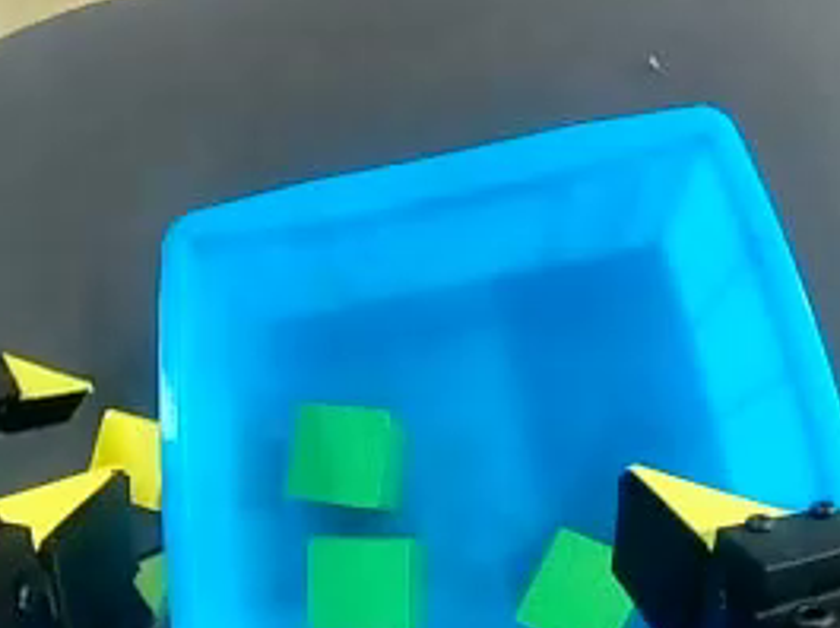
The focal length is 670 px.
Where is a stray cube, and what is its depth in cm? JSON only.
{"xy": [347, 458], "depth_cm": 18.9}
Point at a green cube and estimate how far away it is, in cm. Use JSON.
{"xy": [578, 601], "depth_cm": 15.8}
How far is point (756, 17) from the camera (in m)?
0.270
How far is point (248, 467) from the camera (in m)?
0.202
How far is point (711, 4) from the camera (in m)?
0.278
